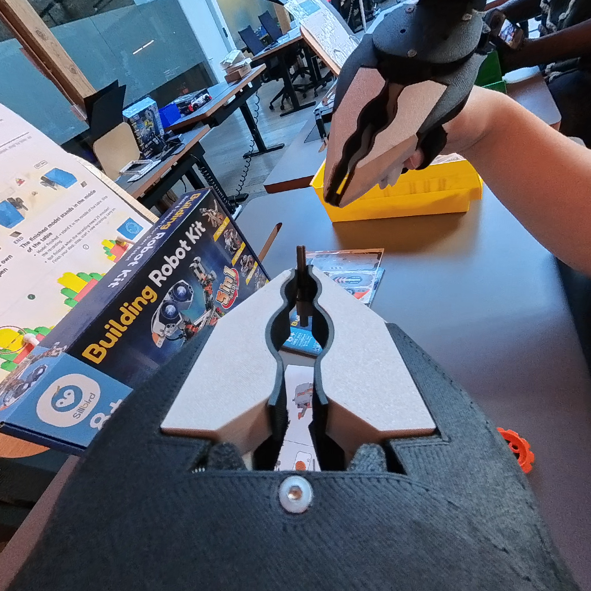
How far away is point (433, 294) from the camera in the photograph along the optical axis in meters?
0.41

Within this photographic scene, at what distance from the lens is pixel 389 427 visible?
0.06m

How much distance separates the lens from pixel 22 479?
119.1 centimetres

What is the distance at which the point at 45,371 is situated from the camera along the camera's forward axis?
0.24 metres

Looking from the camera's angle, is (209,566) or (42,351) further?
(42,351)

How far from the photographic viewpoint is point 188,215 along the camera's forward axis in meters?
0.36

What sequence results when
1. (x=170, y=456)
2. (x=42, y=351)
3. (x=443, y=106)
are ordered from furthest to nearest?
(x=42, y=351) → (x=443, y=106) → (x=170, y=456)

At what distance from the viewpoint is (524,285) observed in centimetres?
36.5

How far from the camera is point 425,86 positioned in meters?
0.19

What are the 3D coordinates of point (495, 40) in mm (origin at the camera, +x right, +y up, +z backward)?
(498, 634, -689)

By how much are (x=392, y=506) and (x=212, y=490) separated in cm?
3.2

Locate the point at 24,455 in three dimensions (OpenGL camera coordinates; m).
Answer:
(-0.278, -0.164, -0.302)

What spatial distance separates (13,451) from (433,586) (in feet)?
1.36

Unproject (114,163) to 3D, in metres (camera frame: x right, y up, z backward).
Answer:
(-1.122, 0.828, -1.810)

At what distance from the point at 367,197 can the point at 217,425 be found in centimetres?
54.1

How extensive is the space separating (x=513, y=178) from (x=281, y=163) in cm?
87.2

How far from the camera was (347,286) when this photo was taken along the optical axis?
483mm

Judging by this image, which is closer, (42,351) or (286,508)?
(286,508)

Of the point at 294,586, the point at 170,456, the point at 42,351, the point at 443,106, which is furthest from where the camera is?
the point at 42,351

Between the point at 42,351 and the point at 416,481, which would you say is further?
the point at 42,351

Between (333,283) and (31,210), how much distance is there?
1.374 feet

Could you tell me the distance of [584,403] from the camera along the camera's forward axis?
26.4cm

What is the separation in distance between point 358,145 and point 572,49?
89.6 cm
